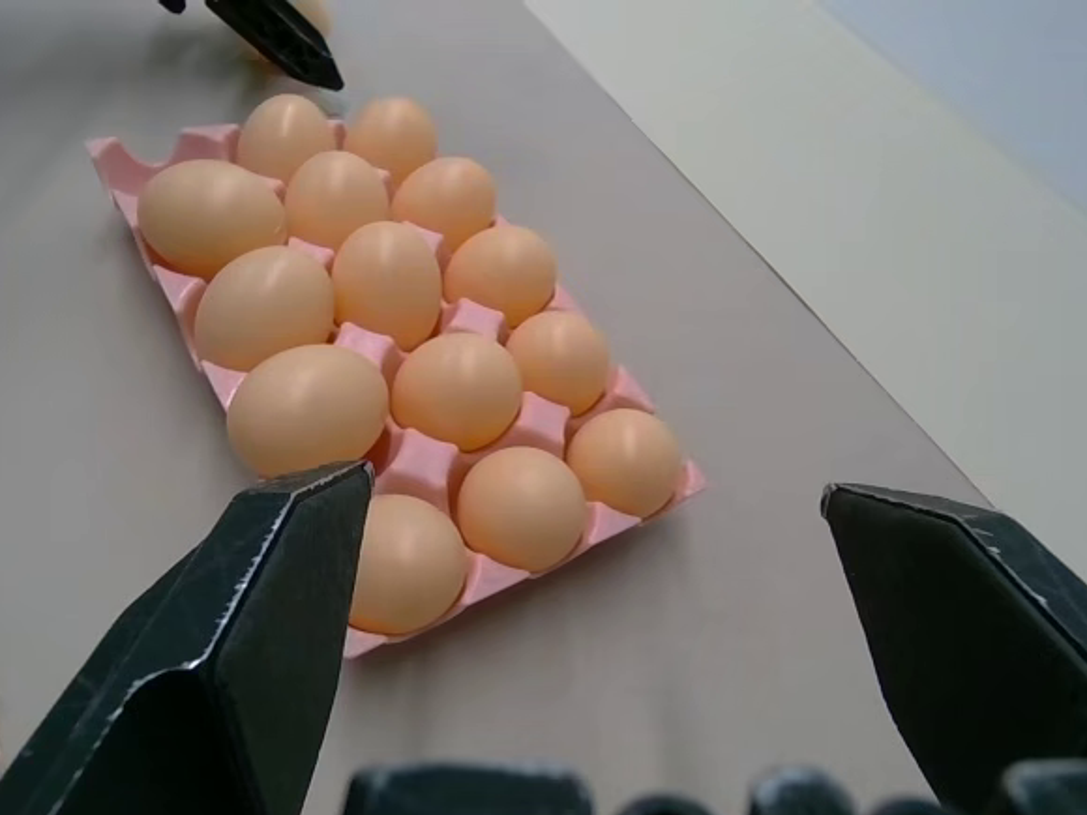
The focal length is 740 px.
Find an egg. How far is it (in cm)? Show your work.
Location: (310, 407)
Opposite edges: (227, 423), (387, 391)
Apparent span = √((387 - 227)² + (423 - 391)²) = 163 px
Actual span ≈ 4.6 cm
Distance = focal length · actual span / apparent span = 740 · 4.6 / 163 = 20.9 cm
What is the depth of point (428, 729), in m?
0.206
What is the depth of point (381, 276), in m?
0.255
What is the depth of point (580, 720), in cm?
21.8
